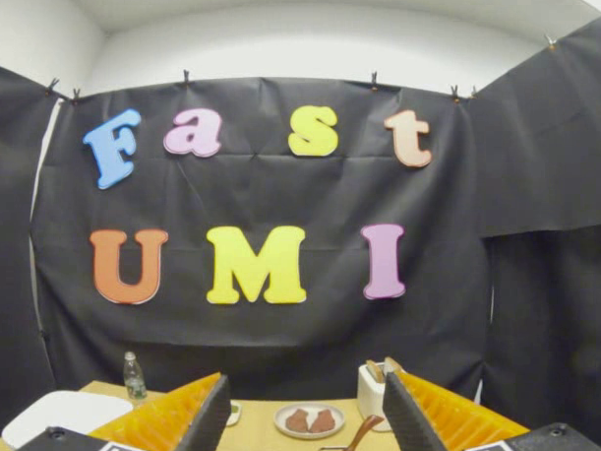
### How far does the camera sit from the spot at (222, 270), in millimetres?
roughly 1106 millimetres

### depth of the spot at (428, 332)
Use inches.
roughly 43.1 inches

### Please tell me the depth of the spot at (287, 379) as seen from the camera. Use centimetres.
roughly 102.2 centimetres

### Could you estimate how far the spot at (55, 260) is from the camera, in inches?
roughly 36.1 inches

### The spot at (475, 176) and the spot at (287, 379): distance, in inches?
roughly 48.7 inches

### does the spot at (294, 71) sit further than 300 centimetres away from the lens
no

